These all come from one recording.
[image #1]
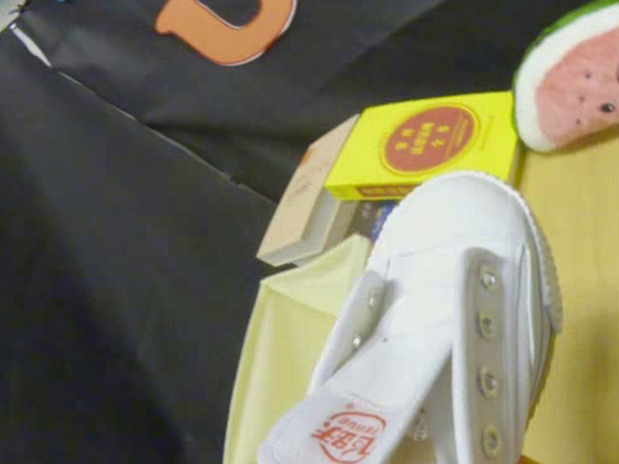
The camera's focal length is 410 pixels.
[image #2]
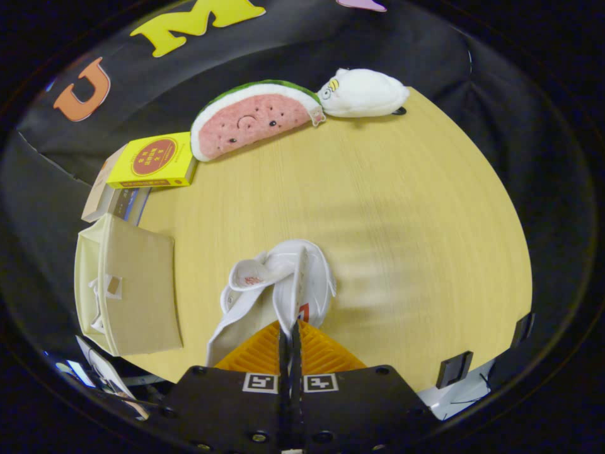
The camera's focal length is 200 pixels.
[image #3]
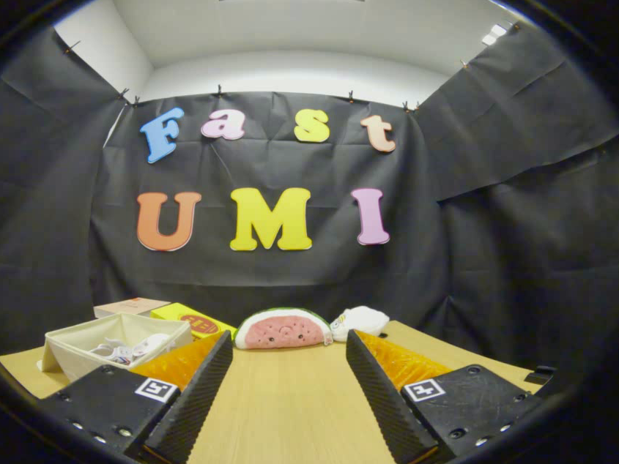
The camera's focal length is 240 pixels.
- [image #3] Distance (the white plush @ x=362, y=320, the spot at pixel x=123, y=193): 49 inches
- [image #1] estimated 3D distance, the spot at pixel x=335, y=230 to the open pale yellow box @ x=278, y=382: 10 inches
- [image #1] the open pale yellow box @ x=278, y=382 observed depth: 16 inches
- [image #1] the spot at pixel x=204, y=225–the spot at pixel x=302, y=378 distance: 30 inches
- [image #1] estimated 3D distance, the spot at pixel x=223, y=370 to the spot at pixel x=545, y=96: 40 inches
